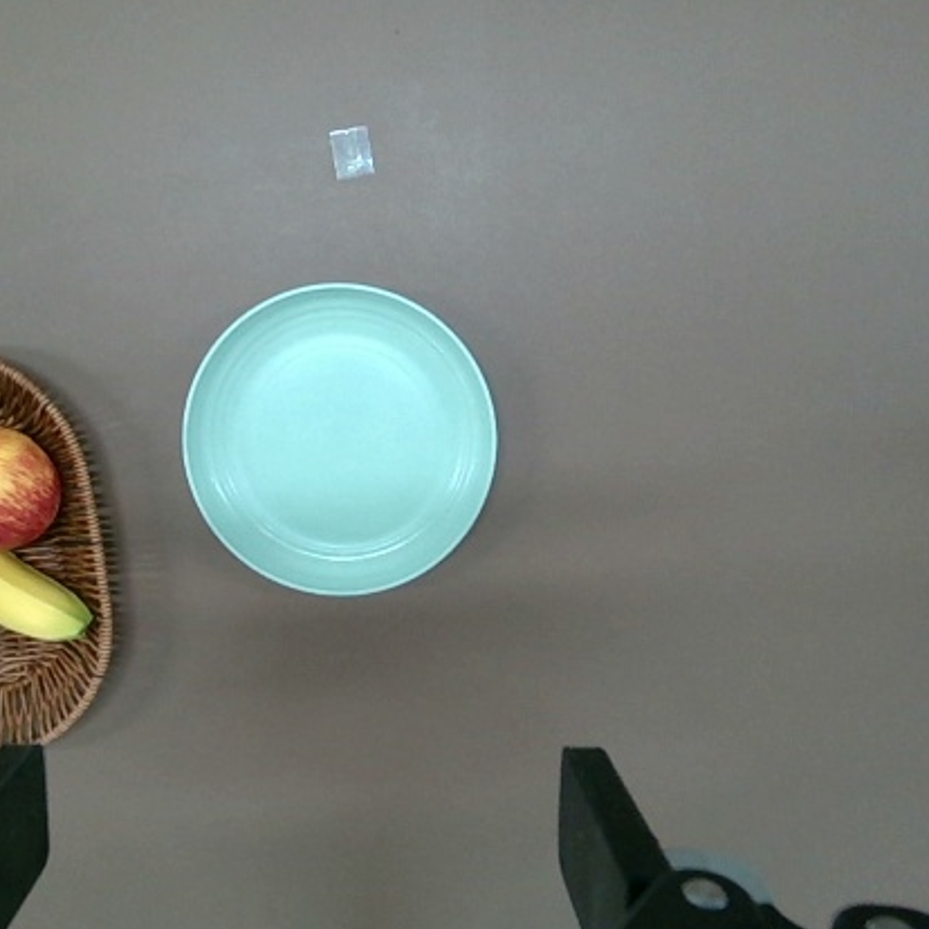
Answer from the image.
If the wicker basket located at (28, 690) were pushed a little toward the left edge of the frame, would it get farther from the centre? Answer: Yes
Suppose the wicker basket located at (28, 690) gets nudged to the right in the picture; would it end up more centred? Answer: Yes
